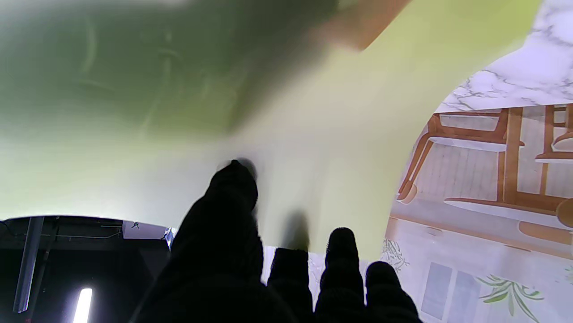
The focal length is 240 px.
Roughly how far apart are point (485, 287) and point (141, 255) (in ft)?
16.958

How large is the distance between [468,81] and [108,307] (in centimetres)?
499.4

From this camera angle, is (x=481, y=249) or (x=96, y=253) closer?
(x=481, y=249)

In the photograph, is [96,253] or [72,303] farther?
[96,253]

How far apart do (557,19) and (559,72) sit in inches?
3.31

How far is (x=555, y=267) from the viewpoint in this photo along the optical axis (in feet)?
1.208

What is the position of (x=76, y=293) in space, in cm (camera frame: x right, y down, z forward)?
(-316.7, 187.6, 373.1)

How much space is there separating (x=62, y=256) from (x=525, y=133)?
5.552m

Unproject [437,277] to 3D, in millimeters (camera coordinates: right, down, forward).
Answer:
(296, 201, 460)

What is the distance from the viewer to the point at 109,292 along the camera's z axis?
12.775ft

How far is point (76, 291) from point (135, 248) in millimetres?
996

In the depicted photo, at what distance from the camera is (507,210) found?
0.427m

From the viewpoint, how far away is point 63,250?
4.014m

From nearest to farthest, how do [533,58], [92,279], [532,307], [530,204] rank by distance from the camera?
[533,58] < [532,307] < [530,204] < [92,279]

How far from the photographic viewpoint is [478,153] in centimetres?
47.0

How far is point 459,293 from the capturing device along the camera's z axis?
43.1cm

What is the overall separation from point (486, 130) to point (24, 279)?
1.456 m

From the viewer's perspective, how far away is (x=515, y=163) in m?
0.432

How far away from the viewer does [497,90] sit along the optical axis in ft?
0.901

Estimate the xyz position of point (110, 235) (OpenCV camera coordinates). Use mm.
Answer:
(-3171, 1181, 4519)

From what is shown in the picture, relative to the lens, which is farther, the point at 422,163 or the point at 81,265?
the point at 81,265

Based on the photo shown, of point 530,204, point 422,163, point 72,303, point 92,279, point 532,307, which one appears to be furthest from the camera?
point 92,279

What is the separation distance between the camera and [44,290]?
3.609 metres
